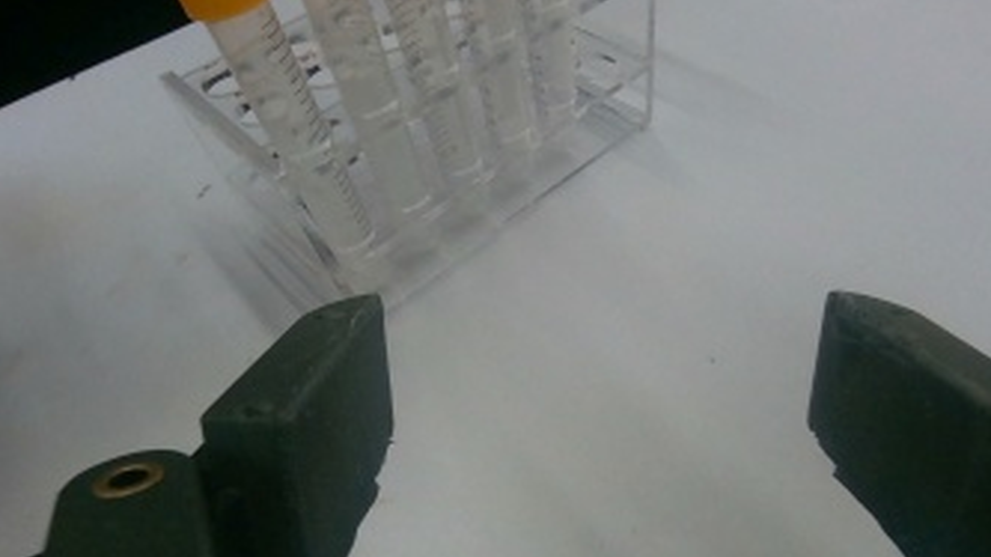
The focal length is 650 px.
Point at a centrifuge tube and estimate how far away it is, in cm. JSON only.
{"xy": [370, 105], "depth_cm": 18.9}
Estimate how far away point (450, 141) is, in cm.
21.4
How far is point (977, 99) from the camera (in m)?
0.271
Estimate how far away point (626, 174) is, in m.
0.266
